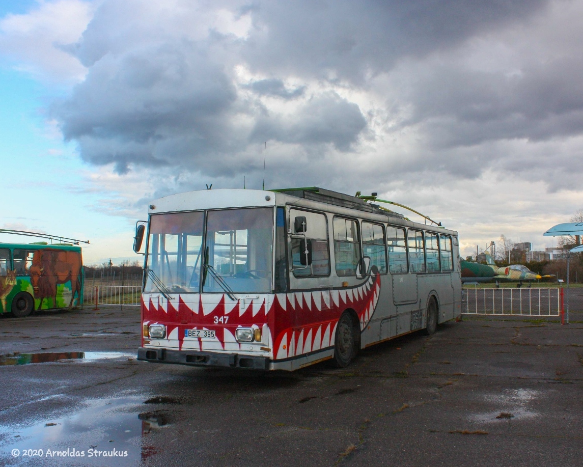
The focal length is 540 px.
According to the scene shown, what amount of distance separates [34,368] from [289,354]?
485 cm

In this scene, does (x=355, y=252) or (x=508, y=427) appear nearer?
(x=508, y=427)

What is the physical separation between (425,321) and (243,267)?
7.23 metres

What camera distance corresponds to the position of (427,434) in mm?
5447

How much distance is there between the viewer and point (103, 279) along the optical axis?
2746 cm

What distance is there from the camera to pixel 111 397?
23.4 ft

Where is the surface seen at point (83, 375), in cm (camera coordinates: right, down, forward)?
(-336, 230, 872)

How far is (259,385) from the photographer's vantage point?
796 cm

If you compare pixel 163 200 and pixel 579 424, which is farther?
pixel 163 200

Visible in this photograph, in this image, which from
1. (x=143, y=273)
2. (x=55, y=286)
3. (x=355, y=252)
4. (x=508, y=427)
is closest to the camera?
(x=508, y=427)

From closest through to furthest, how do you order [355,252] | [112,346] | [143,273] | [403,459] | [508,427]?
[403,459] → [508,427] → [143,273] → [355,252] → [112,346]

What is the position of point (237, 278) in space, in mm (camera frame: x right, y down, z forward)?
(-756, 636, 7554)

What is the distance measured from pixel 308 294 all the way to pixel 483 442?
11.3ft

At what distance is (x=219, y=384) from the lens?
8.03 metres

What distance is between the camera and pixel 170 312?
25.9 ft

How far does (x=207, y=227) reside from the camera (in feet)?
25.8

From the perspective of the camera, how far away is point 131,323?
1764 centimetres

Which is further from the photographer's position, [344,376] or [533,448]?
[344,376]

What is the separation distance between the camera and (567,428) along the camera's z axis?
562 centimetres

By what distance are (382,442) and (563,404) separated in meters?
2.85

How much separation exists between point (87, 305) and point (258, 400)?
71.7 ft

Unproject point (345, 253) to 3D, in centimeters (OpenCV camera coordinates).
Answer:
(95, 35, 938)

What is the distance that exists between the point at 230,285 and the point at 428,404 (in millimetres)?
3026
